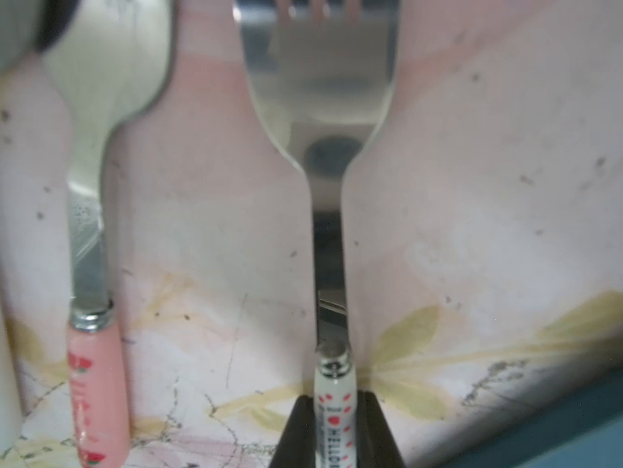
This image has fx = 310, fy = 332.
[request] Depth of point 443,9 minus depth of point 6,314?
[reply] approximately -4.9 cm
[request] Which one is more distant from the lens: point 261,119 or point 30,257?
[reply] point 30,257
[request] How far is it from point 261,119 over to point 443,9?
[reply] approximately 3.3 cm
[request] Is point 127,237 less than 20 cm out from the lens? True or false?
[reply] true
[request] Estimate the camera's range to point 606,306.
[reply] approximately 6.9 cm
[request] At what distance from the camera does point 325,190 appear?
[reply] approximately 6.1 cm
